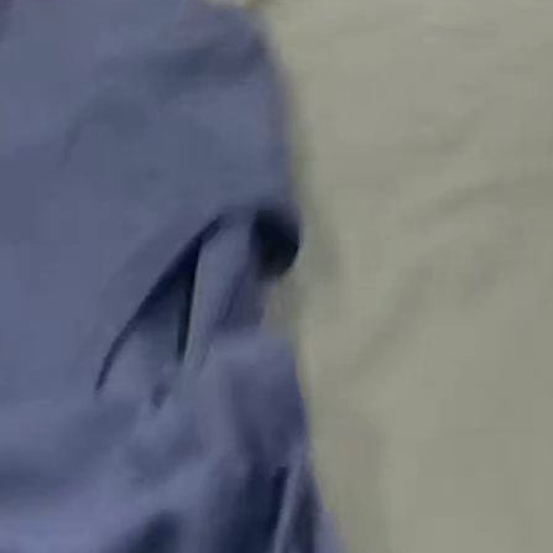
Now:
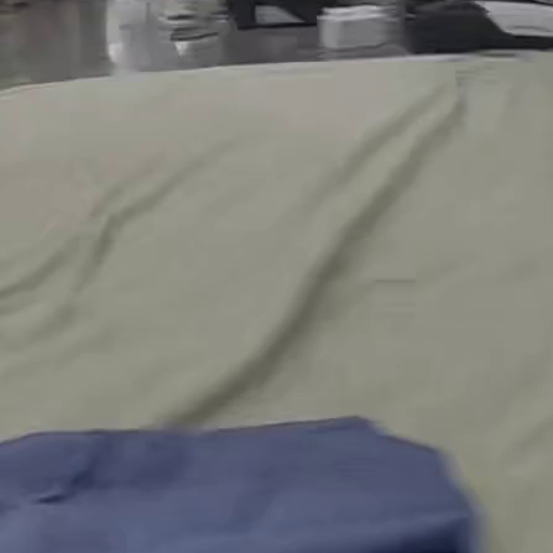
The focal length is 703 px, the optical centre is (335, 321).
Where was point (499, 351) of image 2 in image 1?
[418, 111]
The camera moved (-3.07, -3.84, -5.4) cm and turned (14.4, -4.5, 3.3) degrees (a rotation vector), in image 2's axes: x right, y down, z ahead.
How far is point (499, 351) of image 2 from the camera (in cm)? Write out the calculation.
In image 1: (418, 111)
Lens distortion: too large to triangulate
Estimated depth: about 41.1 cm
